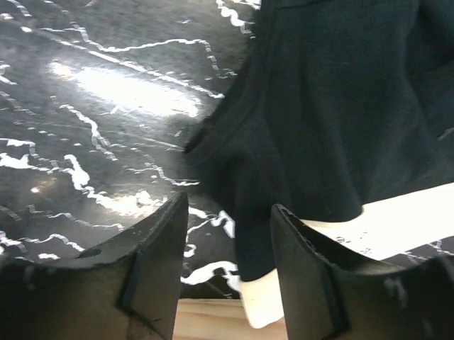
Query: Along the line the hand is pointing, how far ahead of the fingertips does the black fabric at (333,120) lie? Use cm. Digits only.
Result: 4.1
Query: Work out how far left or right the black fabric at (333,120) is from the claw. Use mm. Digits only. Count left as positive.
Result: -60
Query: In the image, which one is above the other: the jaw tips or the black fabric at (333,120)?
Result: the black fabric at (333,120)
